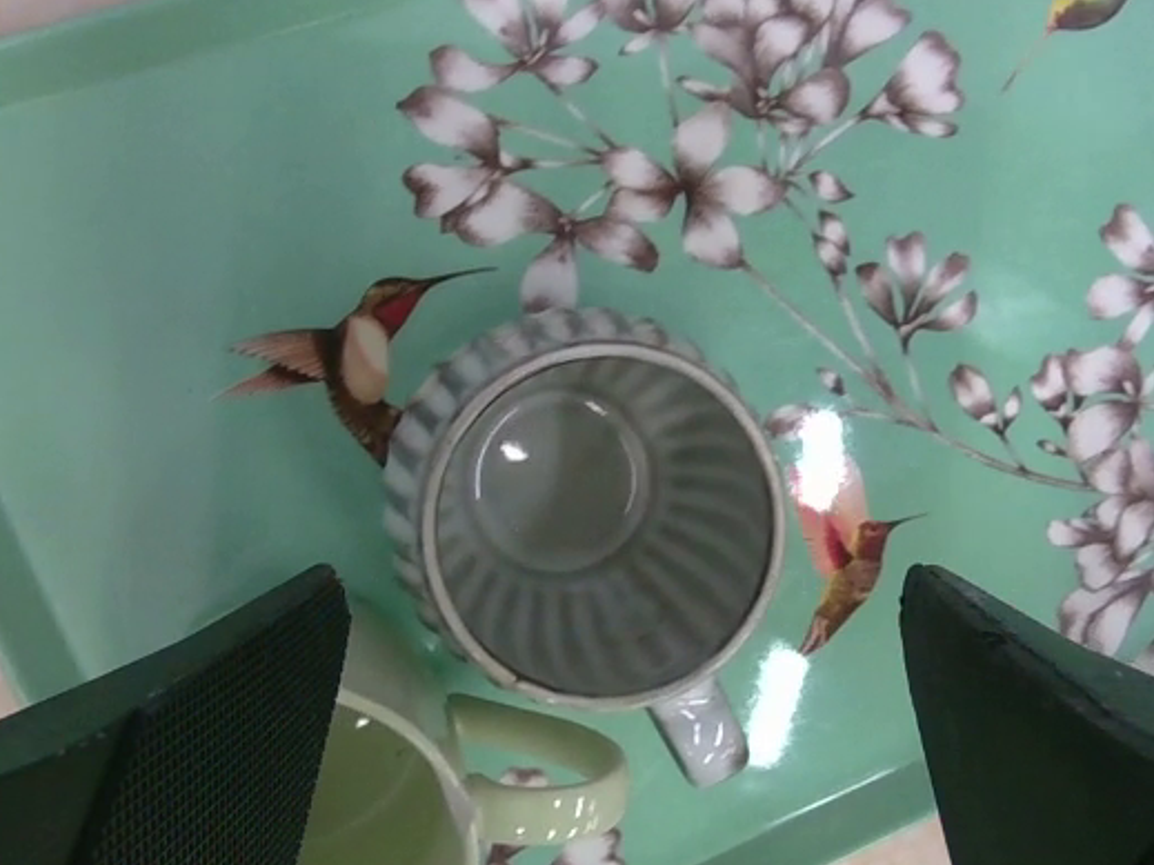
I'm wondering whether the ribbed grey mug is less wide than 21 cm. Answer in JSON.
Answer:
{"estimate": true}
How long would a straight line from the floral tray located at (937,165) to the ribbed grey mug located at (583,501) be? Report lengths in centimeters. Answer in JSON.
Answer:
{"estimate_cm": 15.7}
